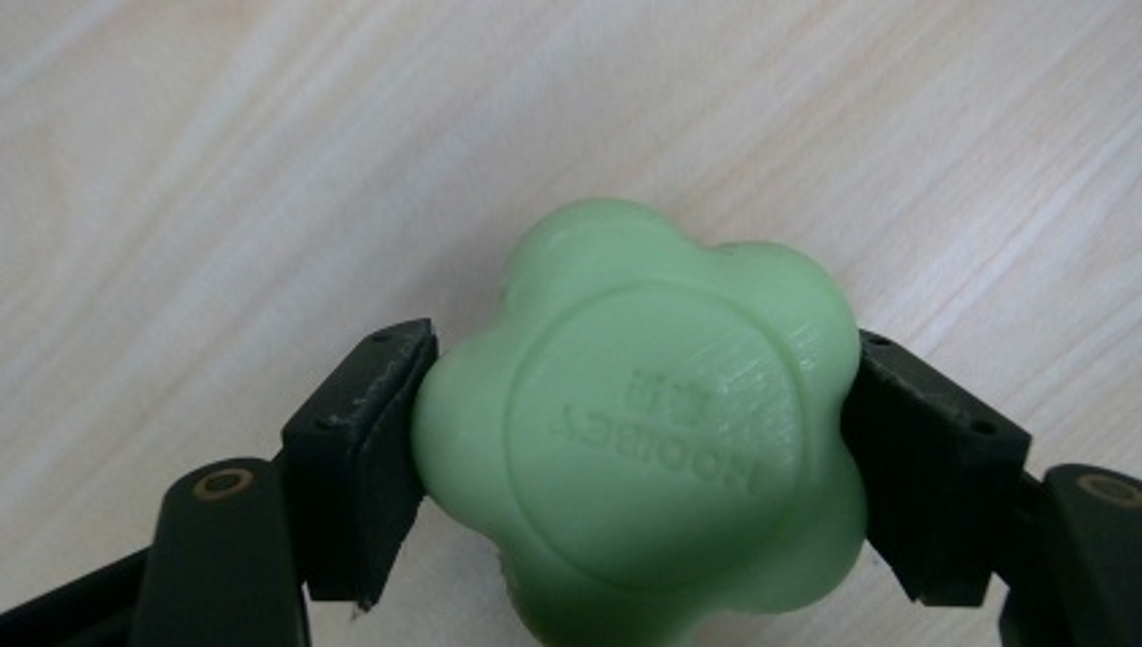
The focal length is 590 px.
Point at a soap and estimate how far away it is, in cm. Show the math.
Position in the image: (628, 446)
Opposite edges: (412, 432), (837, 412)
Apparent size = sqrt((837 - 412)^2 + (432 - 412)^2) = 425 px
Real size ≈ 5.6 cm
Depth = focal length * real size / apparent size = 590 * 5.6 / 425 = 7.8 cm
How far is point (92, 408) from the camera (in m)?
0.133
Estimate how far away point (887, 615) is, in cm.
12.9
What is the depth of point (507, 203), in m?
0.129
